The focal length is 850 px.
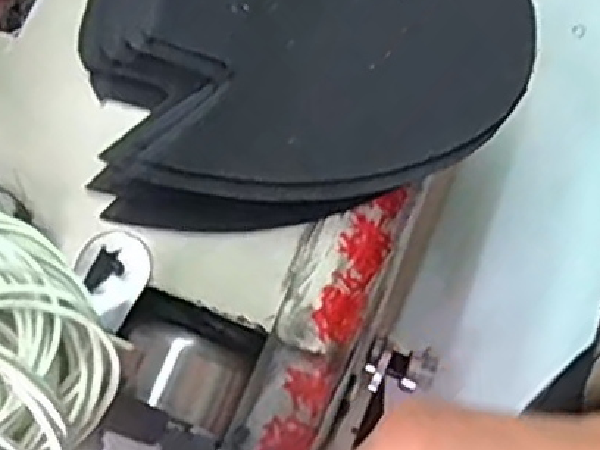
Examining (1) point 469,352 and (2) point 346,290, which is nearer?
(2) point 346,290

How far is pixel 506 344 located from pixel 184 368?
0.775 feet

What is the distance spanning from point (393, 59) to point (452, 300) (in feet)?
0.659

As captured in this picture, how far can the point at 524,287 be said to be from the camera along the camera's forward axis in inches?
21.59

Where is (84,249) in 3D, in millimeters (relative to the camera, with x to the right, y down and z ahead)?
(-101, 11, 393)

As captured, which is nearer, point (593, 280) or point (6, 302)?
point (6, 302)

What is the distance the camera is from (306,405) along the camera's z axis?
38.4 centimetres

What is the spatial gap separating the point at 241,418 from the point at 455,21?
210mm

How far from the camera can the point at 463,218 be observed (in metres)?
0.565

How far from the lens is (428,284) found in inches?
21.67

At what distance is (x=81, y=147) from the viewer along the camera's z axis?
15.98 inches

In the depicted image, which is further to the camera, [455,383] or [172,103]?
[455,383]

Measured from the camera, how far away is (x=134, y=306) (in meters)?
0.394

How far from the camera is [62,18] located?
423 millimetres

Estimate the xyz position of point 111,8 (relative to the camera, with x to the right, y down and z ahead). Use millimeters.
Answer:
(-94, -108, 414)

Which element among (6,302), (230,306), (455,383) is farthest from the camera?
(455,383)

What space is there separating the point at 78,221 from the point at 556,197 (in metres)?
0.320

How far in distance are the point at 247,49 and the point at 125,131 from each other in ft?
0.236

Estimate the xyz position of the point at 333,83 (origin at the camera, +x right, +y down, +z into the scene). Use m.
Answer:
(0.016, -0.067, 0.397)

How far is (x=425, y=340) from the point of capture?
0.534m

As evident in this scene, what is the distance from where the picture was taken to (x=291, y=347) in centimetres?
38.7

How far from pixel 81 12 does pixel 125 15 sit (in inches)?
1.24

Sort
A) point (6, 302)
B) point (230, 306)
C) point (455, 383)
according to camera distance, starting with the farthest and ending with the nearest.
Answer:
point (455, 383) → point (230, 306) → point (6, 302)
